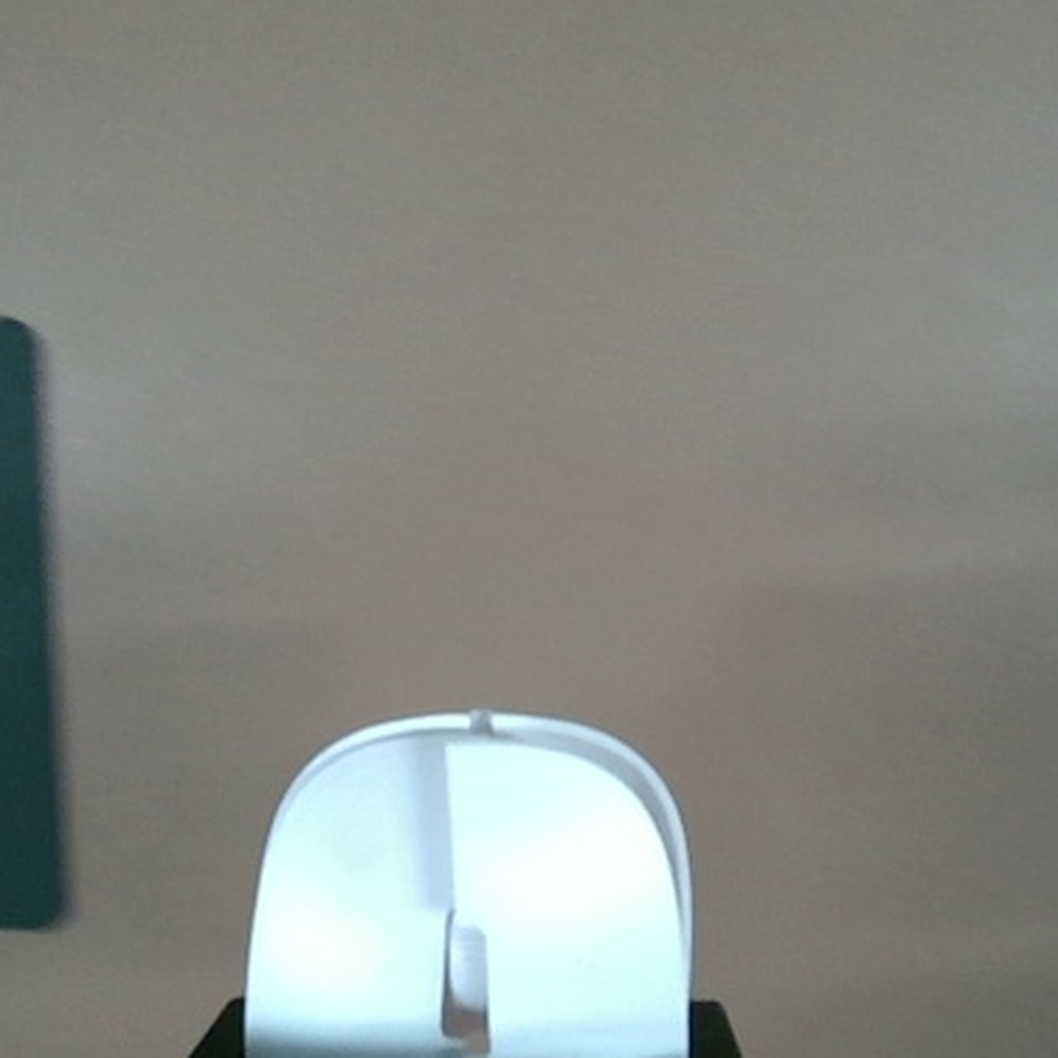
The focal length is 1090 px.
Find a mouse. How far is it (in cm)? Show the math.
Location: (465, 980)
Opposite edges: (246, 1025), (685, 1025)
Apparent size = 685 - 246 = 439 px
Real size: about 5.6 cm
Distance from the camera = focal length * real size / apparent size = 1090 * 5.6 / 439 = 13.9 cm
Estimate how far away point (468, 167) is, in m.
0.32
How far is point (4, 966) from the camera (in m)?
0.39
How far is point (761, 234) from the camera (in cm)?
32.6
